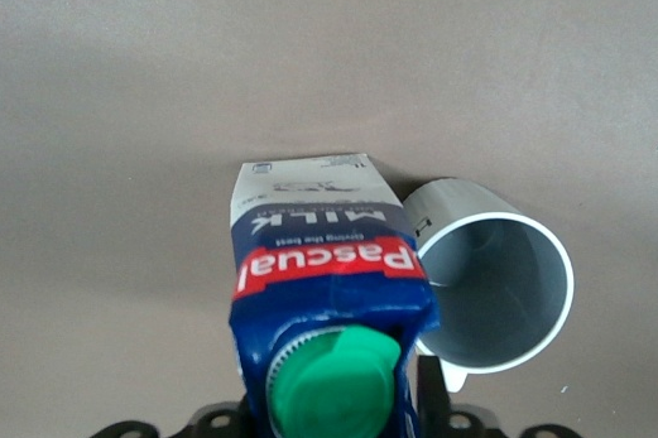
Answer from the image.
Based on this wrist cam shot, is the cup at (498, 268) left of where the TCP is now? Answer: nope
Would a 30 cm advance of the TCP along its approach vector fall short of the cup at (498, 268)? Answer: nope
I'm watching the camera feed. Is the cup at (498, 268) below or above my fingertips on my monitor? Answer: above
